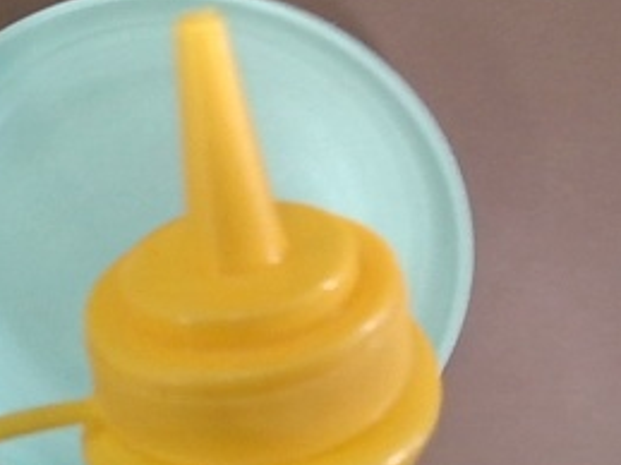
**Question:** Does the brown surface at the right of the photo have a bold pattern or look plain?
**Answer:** The brown surface looks plain, with no bold pattern.

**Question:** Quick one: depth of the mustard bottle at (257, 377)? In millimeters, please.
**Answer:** The mustard bottle at (257, 377) appears at a camera distance of 98 mm.

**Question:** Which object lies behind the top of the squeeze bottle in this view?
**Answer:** A round, pale blue-green plate is behind the bottle top.

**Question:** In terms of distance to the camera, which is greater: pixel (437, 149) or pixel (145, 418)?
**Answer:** Of pixel (437, 149) and pixel (145, 418), the one sitting further away is pixel (437, 149).

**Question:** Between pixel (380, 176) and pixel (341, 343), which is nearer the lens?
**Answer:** Checking pixel (341, 343) against pixel (380, 176), the one with less depth is pixel (341, 343).

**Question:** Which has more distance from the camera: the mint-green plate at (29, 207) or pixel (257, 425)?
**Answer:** Depth comparison of pixel (257, 425) and the mint-green plate at (29, 207): the farther is the mint-green plate at (29, 207).

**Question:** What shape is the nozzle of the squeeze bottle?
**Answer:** A tapered cone

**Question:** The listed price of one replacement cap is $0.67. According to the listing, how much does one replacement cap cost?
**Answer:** One replacement cap costs $0.67.

